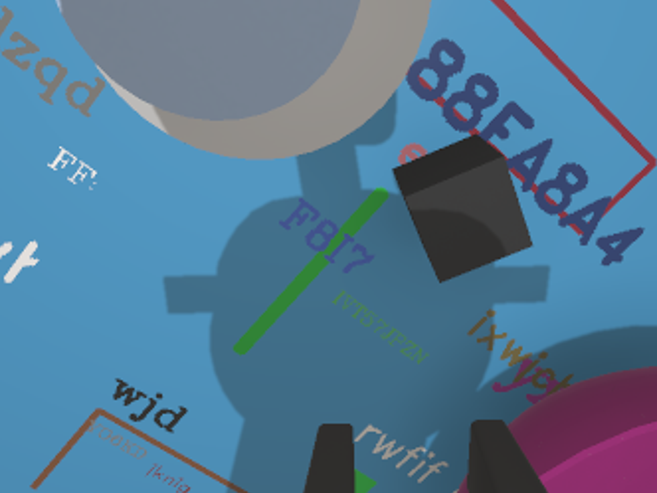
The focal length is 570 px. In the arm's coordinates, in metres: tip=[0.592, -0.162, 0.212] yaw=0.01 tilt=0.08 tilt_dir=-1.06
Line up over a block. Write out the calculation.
Block: pixel (464, 206)
Spot straight below the gripper: (355, 196)
Offset right in the picture ≈ 0.031 m
Offset up in the picture ≈ 0.007 m
Picture right, in the arm's axes = (cos(yaw), sin(yaw)) = (cos(0.01), sin(0.01)) = (1.000, 0.010)
Picture up, in the arm's axes = (-sin(yaw), cos(yaw)) = (-0.010, 1.000)
Move = offset right × picture right + offset up × picture up = 0.031 × (1.000, 0.010) + 0.007 × (-0.010, 1.000) = (0.031, 0.007) m
Target = tip + move = (0.592, -0.162) + (0.031, 0.007) = (0.623, -0.155) m
Distance to move = √(0.031² + 0.007²) = 0.032 m
Lined up already (within 0.02 m)? 0.032 ≥ 0.02, so no
